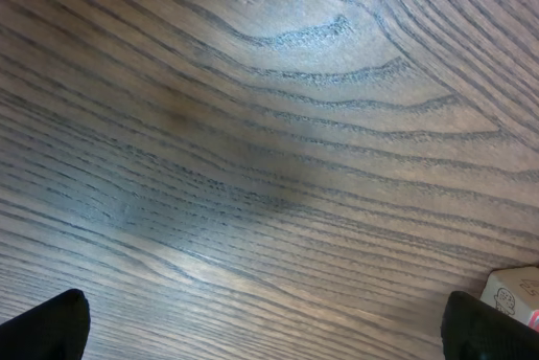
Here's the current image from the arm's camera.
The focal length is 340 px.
The separation between the fingertips and the red-faced cube at 522,292 measures seventeen centimetres.
